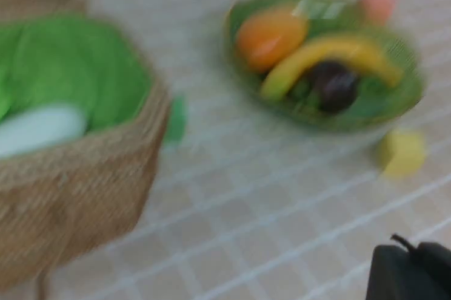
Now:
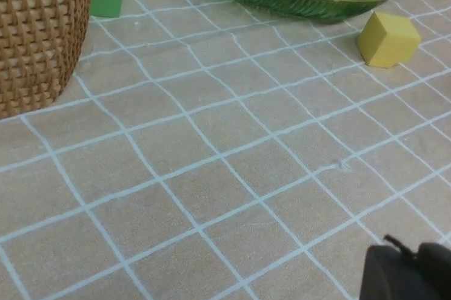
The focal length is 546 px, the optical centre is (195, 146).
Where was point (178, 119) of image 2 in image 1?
[219, 241]
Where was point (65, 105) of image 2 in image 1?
[136, 233]
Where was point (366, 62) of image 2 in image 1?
[380, 171]
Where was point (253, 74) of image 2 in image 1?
[281, 192]
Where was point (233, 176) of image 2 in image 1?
[257, 292]
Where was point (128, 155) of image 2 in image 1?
[181, 277]
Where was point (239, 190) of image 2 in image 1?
out of view
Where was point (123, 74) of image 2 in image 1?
[179, 201]
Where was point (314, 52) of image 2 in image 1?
[335, 165]
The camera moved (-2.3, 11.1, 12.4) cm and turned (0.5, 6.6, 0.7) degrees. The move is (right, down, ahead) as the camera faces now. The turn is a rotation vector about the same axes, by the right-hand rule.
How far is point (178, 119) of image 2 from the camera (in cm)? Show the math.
Same point in image 1: (219, 241)
Lens distortion: small
Without the rotation = (219, 241) rotated by (-0.5, -6.6, -0.7) degrees = (157, 246)
Shift in y = 246 − 119 = 127 px
Pixels from centre = 246 − 146 = 100 px
Depth = (focal length × move down − pixels from centre × move ahead) / shift = (546 × 11.1 − 100 × 12.4) / 127 = (6060.6 − 1240) / 127 = 4820.6 / 127 = 38.0 cm
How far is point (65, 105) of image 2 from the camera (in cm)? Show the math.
Same point in image 1: (136, 233)
Lens distortion: small
Without the rotation = (136, 233) rotated by (-0.5, -6.6, -0.7) degrees = (72, 241)
Shift in y = 241 − 105 = 136 px
Pixels from centre = 241 − 146 = 95 px
Depth = (focal length × move down − pixels from centre × move ahead) / shift = (546 × 11.1 − 95 × 12.4) / 136 = (6060.6 − 1178) / 136 = 4882.6 / 136 = 35.9 cm
